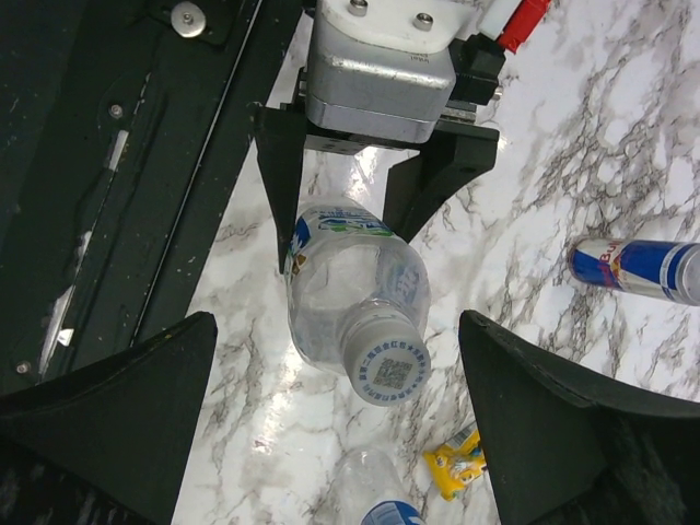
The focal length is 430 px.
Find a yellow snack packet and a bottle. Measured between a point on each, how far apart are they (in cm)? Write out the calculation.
Yellow snack packet: at (457, 462), depth: about 43.1 cm
Bottle: at (358, 289), depth: about 18.2 cm
Offset across the image: about 21.6 cm
Depth offset = 43.1 - 18.2 = 24.9 cm
Total distance = sqrt(offset across the image^2 + depth offset^2) = sqrt(21.6^2 + 24.9^2) = 33.0 cm
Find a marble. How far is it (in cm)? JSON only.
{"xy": [596, 112], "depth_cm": 45.9}
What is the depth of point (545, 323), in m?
0.47
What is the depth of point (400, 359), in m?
0.15
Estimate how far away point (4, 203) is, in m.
0.36
